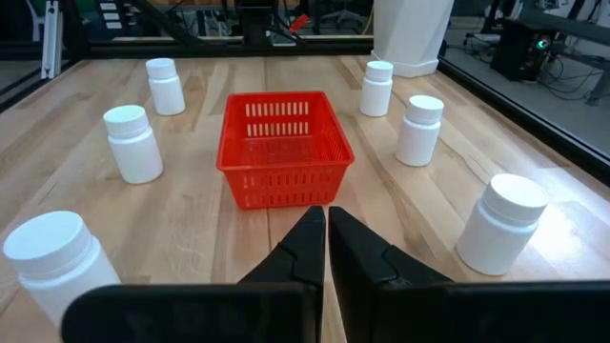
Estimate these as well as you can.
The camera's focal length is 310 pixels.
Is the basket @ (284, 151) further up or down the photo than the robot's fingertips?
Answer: up
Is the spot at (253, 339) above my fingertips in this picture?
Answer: no
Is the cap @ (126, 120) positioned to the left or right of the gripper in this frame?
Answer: left
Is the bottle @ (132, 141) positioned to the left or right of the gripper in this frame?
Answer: left
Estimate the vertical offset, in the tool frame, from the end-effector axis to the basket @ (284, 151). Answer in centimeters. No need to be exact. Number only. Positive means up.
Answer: -5
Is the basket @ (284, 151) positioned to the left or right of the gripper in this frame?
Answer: left
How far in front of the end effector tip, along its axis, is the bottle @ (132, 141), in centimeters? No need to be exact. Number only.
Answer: 18
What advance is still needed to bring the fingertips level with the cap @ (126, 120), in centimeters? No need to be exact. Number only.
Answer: 18
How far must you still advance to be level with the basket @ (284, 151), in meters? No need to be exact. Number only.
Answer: 0.25
